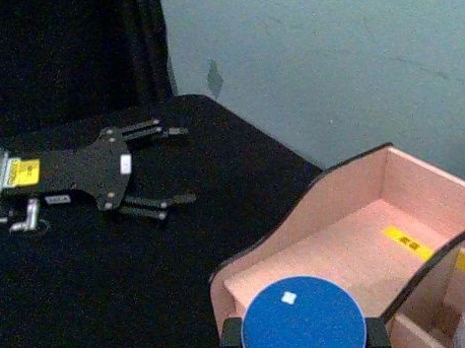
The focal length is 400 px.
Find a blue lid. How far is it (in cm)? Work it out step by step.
Pixel: (304, 331)
Opposite edges: (242, 333), (366, 333)
Size in the image = 366 − 242 = 124 px
Actual size ≈ 4.6 cm
Depth = focal length × actual size / size in the image = 400 × 4.6 / 124 = 14.8 cm
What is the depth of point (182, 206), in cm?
33.1
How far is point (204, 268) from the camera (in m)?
0.427
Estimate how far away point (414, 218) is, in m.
0.352
